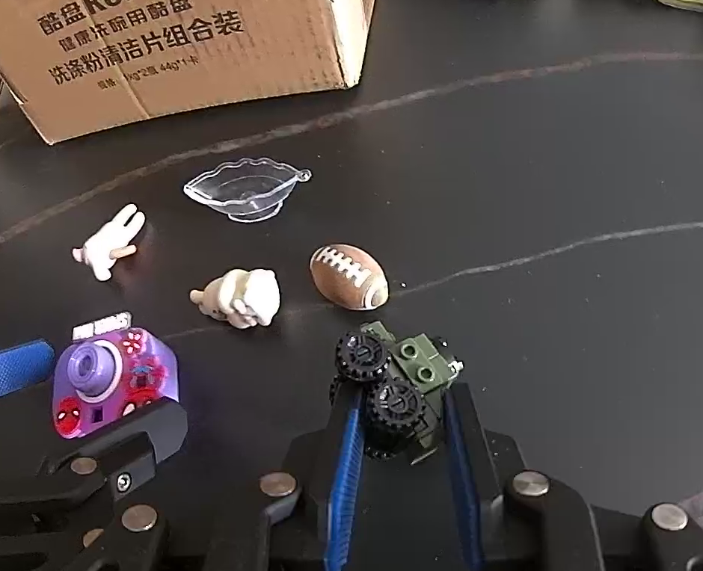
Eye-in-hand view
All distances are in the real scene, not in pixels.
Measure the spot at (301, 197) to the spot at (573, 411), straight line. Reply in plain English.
The spot at (301, 197) and the spot at (573, 411) are 5.5 in apart.
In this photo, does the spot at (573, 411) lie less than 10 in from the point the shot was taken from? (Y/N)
Y
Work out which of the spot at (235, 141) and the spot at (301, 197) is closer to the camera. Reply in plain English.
Comparing the spot at (235, 141) with the spot at (301, 197), the nearer to the camera is the spot at (301, 197).
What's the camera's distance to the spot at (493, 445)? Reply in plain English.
The range from the camera to the spot at (493, 445) is 3.5 in.
